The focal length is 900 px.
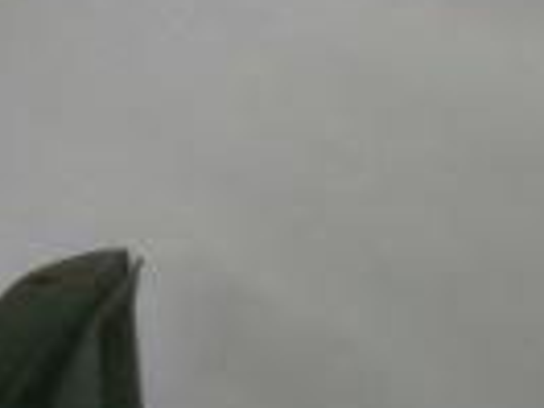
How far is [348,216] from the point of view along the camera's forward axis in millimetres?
136

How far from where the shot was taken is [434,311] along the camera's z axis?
126 mm

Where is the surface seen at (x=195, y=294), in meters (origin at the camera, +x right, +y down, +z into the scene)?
(-0.010, 0.013, 0.131)

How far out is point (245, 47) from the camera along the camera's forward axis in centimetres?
15.6

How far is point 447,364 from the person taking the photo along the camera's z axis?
0.12m

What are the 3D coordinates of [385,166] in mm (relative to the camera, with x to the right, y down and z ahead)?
(18, -6, 140)

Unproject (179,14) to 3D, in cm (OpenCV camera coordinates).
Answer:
(-1.6, -3.3, 16.2)

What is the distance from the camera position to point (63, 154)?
5.79 inches

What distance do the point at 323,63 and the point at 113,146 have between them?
1.47 inches

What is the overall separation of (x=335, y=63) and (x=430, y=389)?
60 millimetres

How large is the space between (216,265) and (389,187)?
0.096 ft

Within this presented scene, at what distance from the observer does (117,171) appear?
14.5 cm

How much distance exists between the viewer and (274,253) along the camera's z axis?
0.13 metres

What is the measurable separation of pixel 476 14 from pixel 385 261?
53 mm

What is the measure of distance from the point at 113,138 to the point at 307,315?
45mm

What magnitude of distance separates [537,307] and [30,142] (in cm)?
8.4

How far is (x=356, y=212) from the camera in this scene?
0.448ft

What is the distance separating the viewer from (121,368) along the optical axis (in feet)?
0.30
